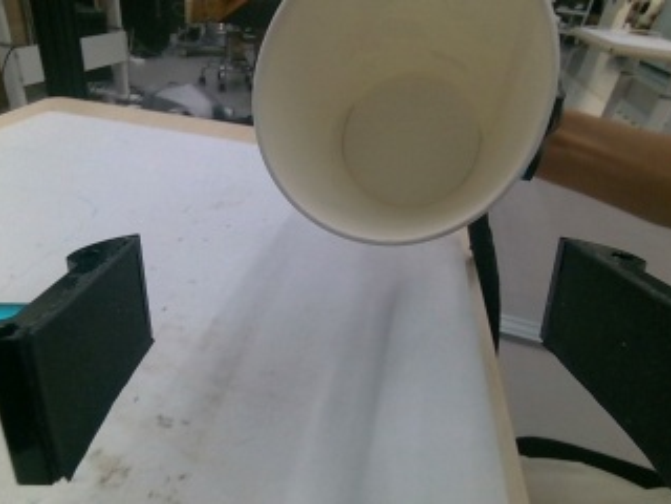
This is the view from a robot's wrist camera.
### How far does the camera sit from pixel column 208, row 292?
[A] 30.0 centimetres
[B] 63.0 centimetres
A

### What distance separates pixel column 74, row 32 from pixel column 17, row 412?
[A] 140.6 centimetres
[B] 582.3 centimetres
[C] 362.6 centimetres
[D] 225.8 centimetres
A

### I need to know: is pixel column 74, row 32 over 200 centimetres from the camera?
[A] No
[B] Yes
A

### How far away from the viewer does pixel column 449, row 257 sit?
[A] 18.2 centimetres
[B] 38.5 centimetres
B

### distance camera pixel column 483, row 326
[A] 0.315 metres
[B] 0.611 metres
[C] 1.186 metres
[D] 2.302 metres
A

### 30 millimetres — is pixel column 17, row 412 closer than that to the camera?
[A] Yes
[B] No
B

